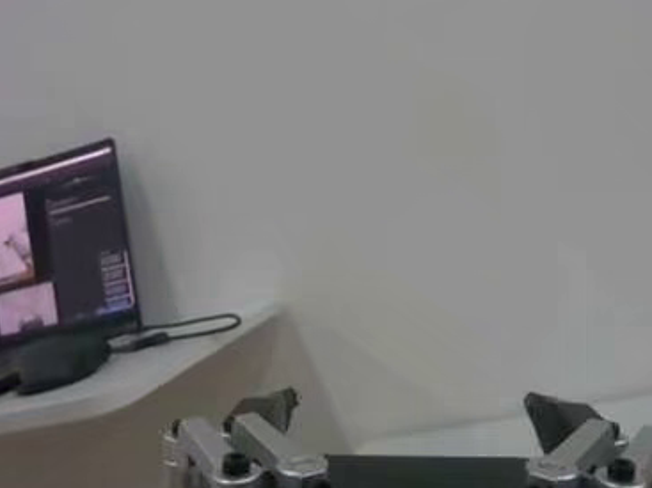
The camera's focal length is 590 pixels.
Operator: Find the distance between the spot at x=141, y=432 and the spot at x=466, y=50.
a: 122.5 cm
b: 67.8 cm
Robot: b
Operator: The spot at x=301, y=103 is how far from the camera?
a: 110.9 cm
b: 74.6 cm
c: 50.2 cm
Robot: b
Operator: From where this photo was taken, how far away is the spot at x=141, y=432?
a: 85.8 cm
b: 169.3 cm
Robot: a
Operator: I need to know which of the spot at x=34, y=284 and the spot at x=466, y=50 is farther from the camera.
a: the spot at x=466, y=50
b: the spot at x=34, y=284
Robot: b
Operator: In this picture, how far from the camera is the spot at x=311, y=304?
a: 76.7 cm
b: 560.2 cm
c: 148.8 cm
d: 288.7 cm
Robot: a
